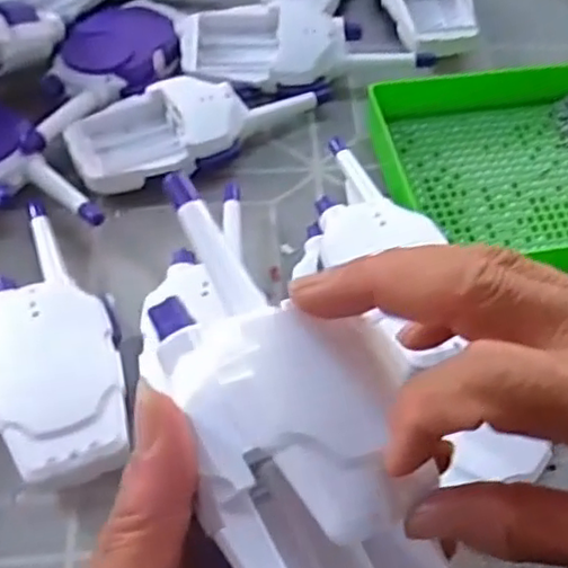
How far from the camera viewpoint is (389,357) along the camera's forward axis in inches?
8.72

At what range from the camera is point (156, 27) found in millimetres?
492

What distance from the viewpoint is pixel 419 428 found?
179 millimetres

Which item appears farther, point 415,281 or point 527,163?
point 527,163

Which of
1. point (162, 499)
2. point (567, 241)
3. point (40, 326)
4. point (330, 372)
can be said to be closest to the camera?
point (162, 499)

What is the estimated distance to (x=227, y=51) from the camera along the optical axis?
1.613 ft

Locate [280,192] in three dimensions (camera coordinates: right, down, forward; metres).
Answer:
(-0.002, -0.057, 0.458)

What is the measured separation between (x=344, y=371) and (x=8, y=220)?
11.89 inches

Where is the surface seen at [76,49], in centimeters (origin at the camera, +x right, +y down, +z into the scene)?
(-12.7, -14.4, 46.6)

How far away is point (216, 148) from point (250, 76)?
0.07 metres

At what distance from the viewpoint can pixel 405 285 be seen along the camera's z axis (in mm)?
193

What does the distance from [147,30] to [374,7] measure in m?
0.17

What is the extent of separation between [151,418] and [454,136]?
34.7cm

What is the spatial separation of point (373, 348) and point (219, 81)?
12.04 inches

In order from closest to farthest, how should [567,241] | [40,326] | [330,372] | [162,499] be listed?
[162,499], [330,372], [40,326], [567,241]

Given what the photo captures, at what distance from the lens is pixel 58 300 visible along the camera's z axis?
1.245 feet

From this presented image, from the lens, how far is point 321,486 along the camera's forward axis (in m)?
0.19

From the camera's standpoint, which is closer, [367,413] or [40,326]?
[367,413]

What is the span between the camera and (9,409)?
34.7cm

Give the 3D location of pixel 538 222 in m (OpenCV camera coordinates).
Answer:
(0.155, -0.038, 0.439)

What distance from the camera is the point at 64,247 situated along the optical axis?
17.08 inches

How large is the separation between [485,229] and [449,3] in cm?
18.7

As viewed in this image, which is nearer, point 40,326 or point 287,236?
point 40,326
